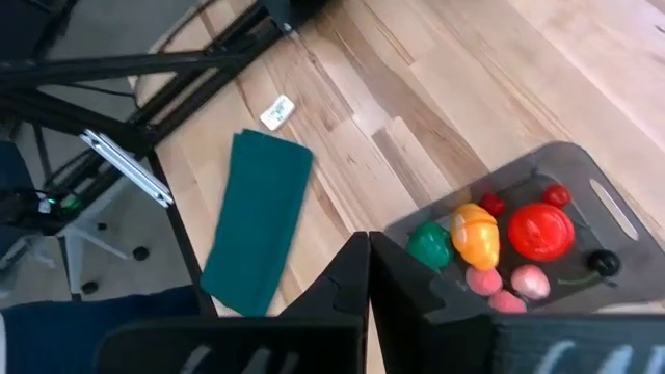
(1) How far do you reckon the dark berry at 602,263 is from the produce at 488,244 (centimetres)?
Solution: 10.2
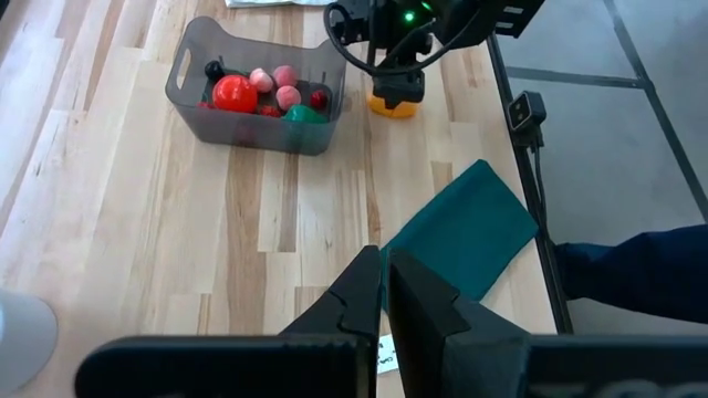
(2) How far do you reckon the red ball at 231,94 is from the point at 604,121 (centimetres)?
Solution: 202.7
